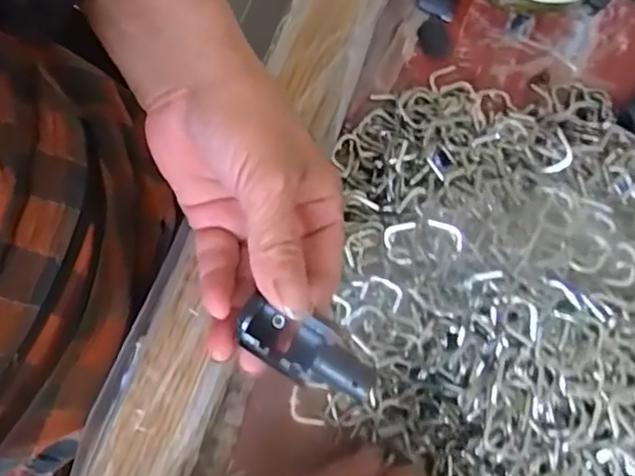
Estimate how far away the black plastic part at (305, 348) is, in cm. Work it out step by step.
Opposite edges: (236, 325), (375, 377)
True span ≈ 5.5 cm
Apparent span = √((375 - 236)² + (377 - 325)²) = 148 px
Focal length ≈ 590 px
Distance from the camera = focal length × true span / apparent span = 590 × 5.5 / 148 = 21.9 cm
